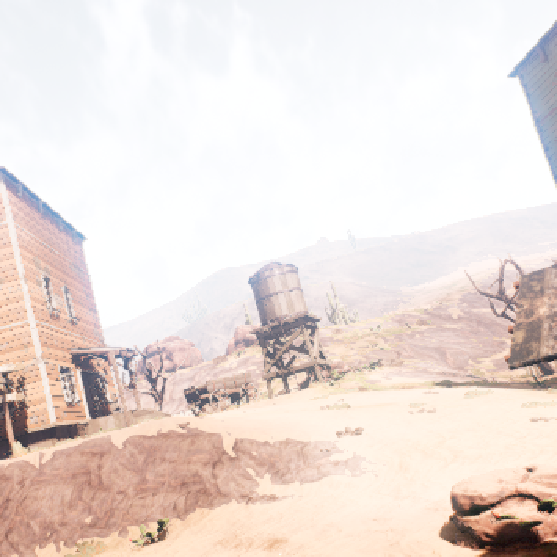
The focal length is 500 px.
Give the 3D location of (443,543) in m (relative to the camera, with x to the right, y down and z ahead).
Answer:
(1.80, 2.91, 5.17)

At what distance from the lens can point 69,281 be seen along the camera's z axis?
23.9m

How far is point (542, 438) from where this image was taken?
9.08 meters

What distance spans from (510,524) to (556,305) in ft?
8.85

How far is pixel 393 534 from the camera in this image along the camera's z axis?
5.92m

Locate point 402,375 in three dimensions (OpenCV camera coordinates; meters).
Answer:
(6.11, 4.99, 24.76)

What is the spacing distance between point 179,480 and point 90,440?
140 inches

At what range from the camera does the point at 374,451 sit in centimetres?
994

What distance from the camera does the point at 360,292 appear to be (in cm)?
7653

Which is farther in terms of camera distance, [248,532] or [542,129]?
[542,129]

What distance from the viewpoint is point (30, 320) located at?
1853cm

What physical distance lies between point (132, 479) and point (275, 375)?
44.5ft

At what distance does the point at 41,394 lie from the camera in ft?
58.6

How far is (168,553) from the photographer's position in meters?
7.69

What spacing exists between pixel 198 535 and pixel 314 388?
48.9ft

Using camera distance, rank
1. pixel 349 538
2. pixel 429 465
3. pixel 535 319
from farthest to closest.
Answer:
pixel 429 465, pixel 349 538, pixel 535 319

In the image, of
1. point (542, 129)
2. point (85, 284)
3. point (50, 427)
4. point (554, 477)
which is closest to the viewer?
point (554, 477)

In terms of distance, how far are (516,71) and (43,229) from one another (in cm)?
1980

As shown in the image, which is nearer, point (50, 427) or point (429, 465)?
point (429, 465)

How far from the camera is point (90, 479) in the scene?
11218 mm

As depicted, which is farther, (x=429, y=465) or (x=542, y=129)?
(x=542, y=129)

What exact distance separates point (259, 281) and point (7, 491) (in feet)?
52.3

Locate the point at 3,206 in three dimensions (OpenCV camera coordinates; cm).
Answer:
(-1071, -265, 1971)
